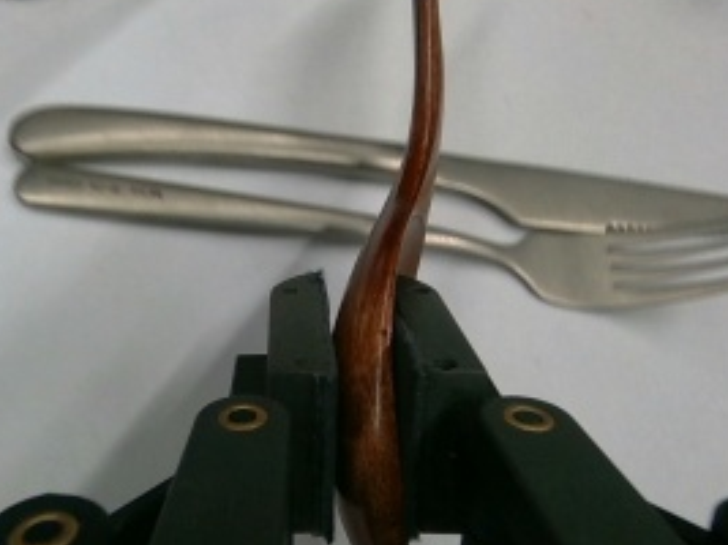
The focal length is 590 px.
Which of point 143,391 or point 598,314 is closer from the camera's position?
point 143,391

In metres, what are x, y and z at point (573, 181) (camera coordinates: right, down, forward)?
(0.060, -0.026, 0.179)

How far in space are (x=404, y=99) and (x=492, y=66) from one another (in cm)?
3.7

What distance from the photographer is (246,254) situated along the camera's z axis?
14.8 cm

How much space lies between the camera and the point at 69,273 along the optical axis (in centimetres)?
13.6

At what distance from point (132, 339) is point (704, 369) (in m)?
0.142

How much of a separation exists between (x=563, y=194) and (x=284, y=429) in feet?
0.434

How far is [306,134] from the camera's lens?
0.543 feet

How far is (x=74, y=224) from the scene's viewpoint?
142 millimetres

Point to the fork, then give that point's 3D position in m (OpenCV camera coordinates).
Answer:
(593, 268), at (0.060, -0.001, 0.165)

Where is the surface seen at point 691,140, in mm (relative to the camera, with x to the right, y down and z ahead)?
(104, -42, 203)

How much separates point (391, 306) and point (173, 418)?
6.0 centimetres

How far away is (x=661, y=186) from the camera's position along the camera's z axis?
0.186 m

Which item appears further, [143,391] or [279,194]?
[279,194]

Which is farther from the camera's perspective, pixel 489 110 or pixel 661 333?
pixel 489 110

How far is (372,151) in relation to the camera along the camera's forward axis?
16.7 centimetres

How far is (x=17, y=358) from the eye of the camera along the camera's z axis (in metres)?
0.123

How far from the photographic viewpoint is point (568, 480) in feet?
0.202
